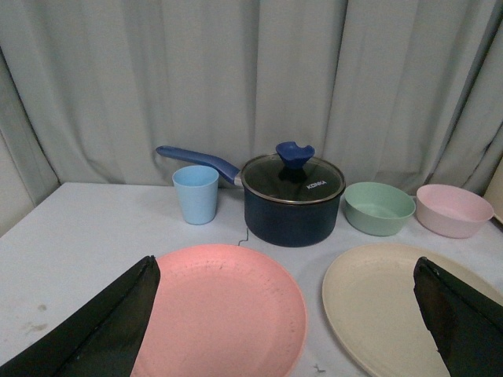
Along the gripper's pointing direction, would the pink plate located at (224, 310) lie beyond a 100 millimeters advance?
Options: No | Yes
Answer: Yes
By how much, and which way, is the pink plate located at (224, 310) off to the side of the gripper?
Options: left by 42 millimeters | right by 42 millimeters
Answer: left by 42 millimeters
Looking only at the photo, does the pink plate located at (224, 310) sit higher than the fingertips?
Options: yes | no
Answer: no
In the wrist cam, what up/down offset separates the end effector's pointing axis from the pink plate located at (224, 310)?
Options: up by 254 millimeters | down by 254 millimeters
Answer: down by 254 millimeters
